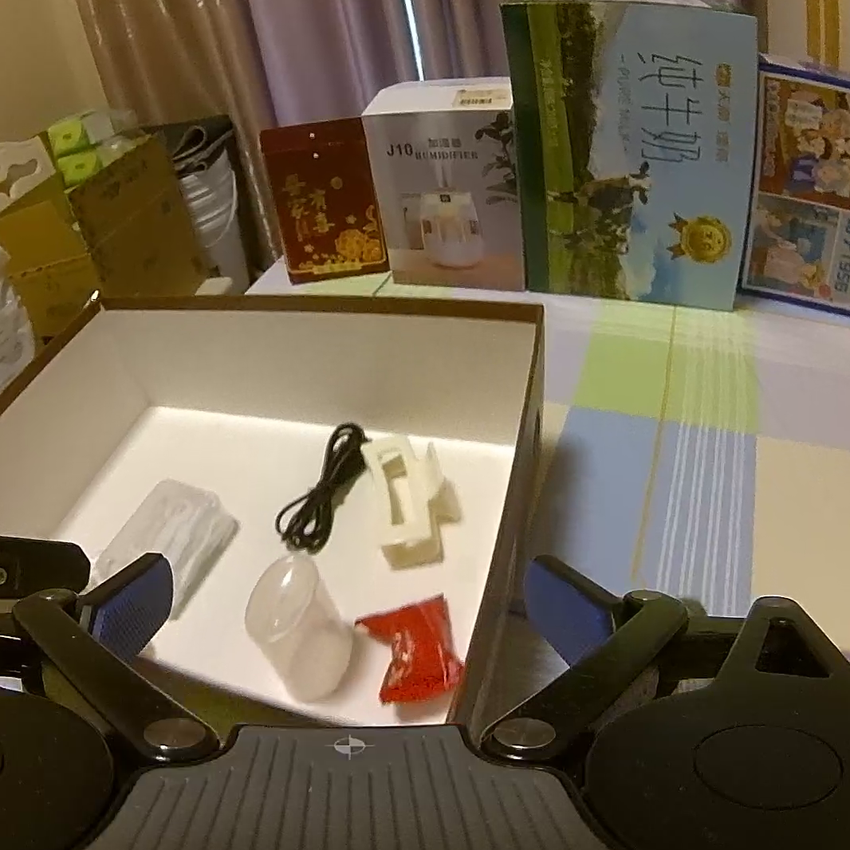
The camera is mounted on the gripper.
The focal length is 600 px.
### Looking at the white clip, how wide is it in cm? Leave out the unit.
4.1

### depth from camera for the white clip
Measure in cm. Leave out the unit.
36.1

